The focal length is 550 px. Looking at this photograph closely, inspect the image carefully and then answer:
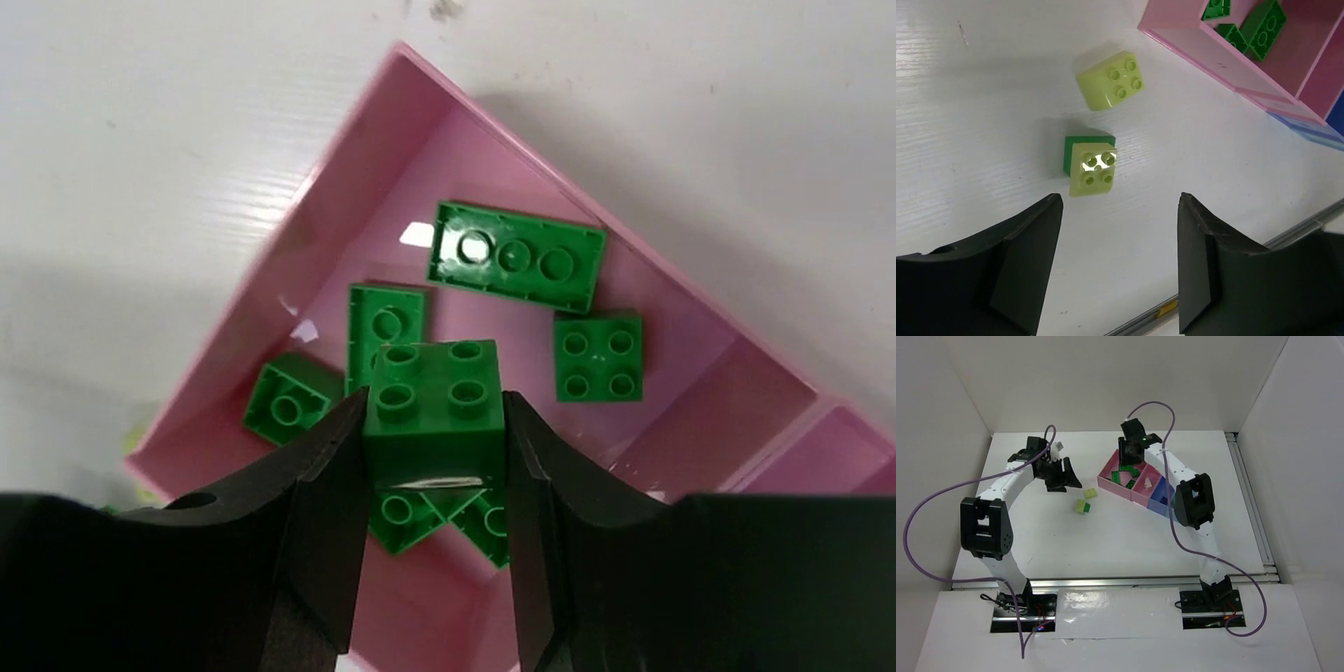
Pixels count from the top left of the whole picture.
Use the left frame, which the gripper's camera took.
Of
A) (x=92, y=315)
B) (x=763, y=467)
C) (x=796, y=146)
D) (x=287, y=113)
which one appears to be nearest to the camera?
(x=763, y=467)

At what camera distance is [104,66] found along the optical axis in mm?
236

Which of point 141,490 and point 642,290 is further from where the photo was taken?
point 141,490

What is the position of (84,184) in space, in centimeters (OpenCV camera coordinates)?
(-17.3, -6.8, 25.0)

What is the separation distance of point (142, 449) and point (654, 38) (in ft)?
0.757

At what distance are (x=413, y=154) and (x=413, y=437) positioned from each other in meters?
0.130

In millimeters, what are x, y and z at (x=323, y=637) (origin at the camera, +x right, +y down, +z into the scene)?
(-23, 50, 90)

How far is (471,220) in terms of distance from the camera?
211 millimetres

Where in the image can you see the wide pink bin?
[673,287]

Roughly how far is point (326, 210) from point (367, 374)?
0.075m

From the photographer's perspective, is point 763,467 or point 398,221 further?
point 398,221

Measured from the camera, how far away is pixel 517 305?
0.222 meters

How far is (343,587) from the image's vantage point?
10.4 cm

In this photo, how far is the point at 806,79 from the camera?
0.625ft

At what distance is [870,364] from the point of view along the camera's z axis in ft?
0.672

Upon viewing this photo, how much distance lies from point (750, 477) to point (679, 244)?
0.307ft

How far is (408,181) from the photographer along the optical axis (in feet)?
0.719

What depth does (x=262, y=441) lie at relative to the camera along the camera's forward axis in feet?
0.775

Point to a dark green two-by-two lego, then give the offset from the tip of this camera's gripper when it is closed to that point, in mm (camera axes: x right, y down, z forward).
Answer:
(434, 386), offset (0, -6, -17)
